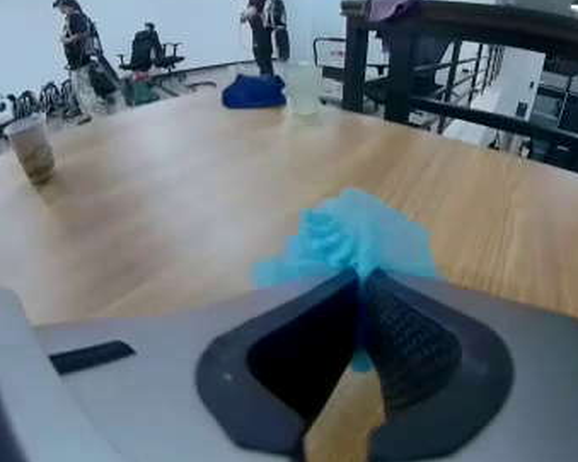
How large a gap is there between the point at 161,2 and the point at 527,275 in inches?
258.73

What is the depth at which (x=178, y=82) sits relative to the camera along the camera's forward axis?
4497mm

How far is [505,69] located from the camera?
4.156 m

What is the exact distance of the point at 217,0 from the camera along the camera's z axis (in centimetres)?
447.4

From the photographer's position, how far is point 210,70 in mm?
5334

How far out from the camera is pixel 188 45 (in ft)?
15.839

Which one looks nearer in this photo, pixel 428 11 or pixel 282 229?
pixel 282 229

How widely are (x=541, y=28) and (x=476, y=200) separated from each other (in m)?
0.375

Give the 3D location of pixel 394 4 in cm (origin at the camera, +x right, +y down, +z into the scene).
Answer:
(20.2, -46.9, 36.9)

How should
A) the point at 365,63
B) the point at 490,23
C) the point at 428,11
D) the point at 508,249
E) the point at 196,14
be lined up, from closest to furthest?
1. the point at 508,249
2. the point at 490,23
3. the point at 428,11
4. the point at 365,63
5. the point at 196,14

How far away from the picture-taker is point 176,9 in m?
4.182

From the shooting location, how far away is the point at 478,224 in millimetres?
262

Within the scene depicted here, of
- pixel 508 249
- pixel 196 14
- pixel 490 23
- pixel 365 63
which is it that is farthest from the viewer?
pixel 196 14

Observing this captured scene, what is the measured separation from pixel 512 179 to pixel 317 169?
0.320 meters

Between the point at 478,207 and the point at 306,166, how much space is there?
25.8 cm

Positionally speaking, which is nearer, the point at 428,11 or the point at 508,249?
the point at 508,249

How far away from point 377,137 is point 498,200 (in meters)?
0.258

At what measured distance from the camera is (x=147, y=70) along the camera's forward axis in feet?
14.429

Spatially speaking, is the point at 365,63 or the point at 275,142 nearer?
the point at 275,142

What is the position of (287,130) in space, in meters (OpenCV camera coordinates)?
(-0.009, -0.198, 0.499)

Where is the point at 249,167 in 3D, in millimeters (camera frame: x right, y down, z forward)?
(-63, -94, 401)

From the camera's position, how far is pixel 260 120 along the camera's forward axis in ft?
1.798

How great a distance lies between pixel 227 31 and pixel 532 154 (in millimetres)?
8612
